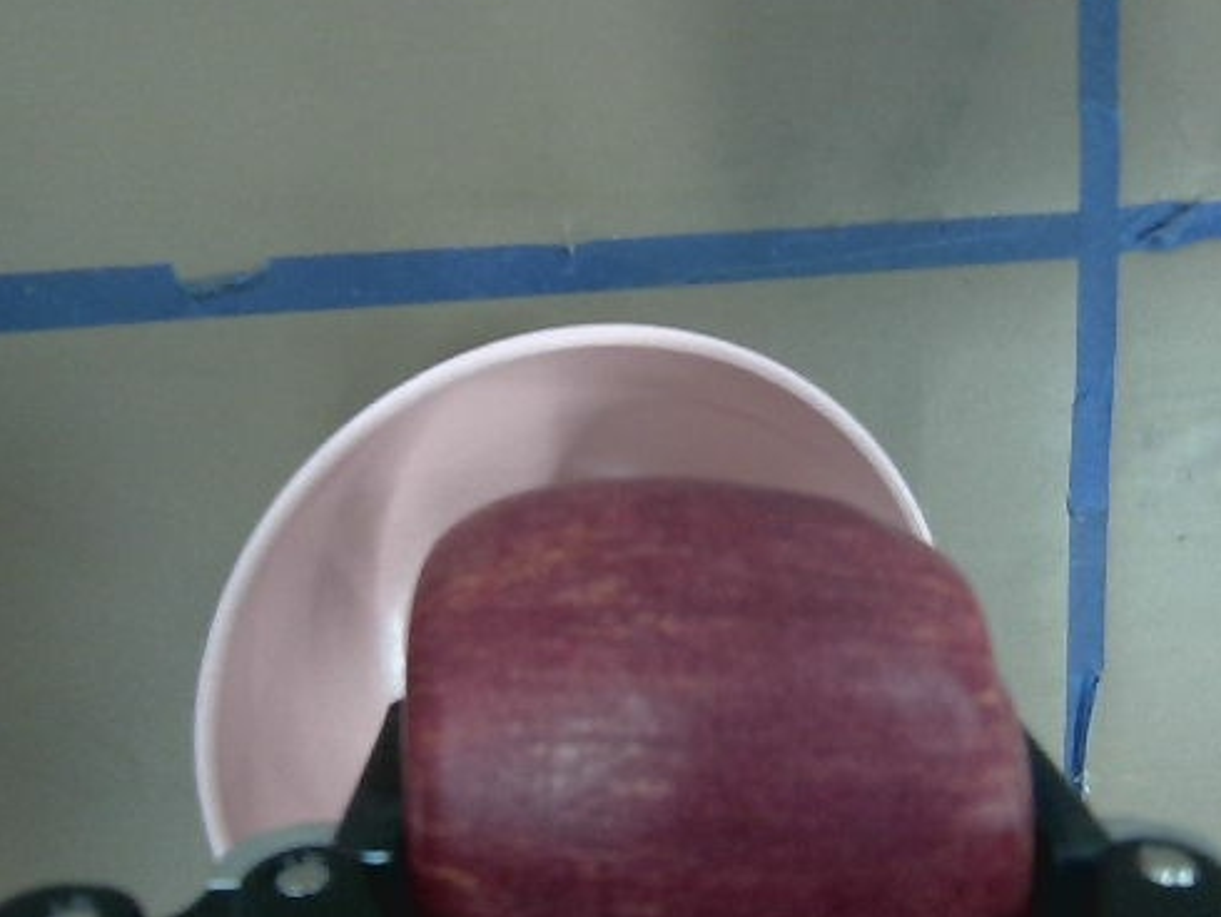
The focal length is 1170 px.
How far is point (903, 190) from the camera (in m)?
0.24
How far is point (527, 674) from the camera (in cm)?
11.7
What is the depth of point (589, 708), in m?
0.12
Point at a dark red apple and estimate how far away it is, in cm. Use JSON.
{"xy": [718, 771], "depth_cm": 11.2}
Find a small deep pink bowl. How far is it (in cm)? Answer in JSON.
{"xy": [574, 402], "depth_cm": 22.0}
